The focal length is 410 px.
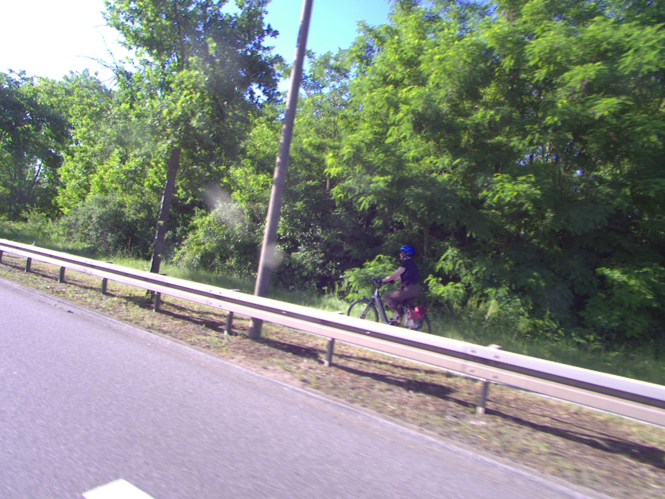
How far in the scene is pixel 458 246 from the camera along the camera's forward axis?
13854 mm

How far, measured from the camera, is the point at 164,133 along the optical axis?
307 inches

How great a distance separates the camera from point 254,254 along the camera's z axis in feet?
47.0

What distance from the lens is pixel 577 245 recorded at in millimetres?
11670

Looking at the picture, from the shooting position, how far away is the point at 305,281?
13.6 meters

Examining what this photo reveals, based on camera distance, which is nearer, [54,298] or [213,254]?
[54,298]

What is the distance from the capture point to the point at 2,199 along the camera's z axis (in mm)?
36344

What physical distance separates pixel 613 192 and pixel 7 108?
18.3 m

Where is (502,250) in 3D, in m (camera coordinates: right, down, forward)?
(5.08, 0.03, 12.50)

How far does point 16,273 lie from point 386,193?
10.0 metres

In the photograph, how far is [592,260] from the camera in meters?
11.4

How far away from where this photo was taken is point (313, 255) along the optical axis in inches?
545

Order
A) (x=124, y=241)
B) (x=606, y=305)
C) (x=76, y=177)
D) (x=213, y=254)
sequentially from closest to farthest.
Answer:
(x=76, y=177) < (x=606, y=305) < (x=213, y=254) < (x=124, y=241)

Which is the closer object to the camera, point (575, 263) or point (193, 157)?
point (193, 157)

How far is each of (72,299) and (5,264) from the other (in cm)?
691

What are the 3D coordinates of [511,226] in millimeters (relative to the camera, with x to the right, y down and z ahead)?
(5051, -631, 11816)

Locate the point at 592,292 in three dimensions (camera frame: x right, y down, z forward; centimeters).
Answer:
(665, 106, 1070)

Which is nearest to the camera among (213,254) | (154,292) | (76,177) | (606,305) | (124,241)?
(154,292)

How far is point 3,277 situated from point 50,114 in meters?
8.35

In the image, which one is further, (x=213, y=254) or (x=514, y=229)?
(x=213, y=254)

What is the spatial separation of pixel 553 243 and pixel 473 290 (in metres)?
2.41

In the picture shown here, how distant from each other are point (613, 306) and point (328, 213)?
820 centimetres

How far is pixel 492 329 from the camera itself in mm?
10618
